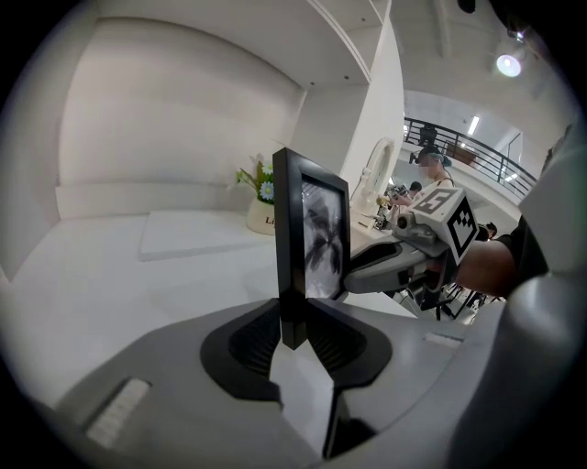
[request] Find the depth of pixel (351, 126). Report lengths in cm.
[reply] 30.6 centimeters
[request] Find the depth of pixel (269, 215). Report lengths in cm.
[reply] 33.2 centimeters
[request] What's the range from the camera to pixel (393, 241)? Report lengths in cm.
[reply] 17.7 centimeters
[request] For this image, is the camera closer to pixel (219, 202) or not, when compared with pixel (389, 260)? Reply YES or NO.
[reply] NO
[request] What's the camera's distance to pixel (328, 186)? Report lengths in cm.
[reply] 13.7 centimeters
